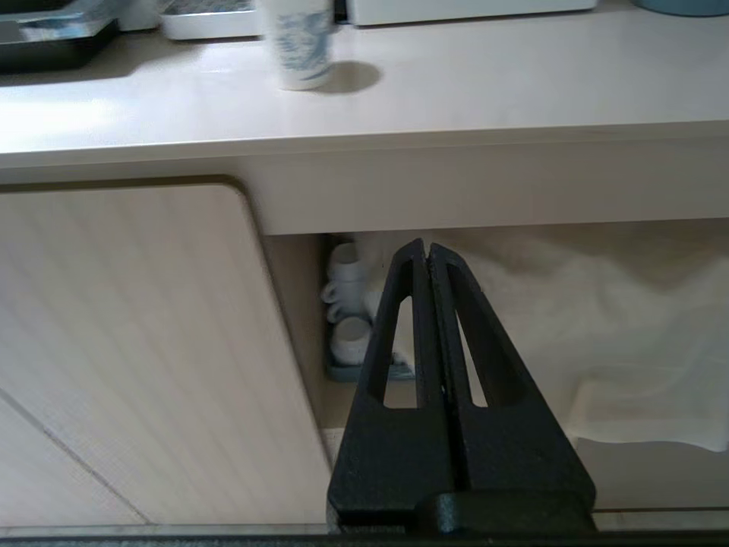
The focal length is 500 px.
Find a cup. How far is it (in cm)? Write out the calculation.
Pixel: (351, 333)
Edge pixels: (345, 365), (355, 317)
Span in pixels = √((355 − 345)² + (365 − 317)²) = 49 px
True span ≈ 7.7 cm
Depth = focal length × true span ÷ span in pixels = 500 × 7.7 ÷ 49 = 78.6 cm
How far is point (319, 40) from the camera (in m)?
0.428
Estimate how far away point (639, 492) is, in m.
0.927
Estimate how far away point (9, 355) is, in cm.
59.3
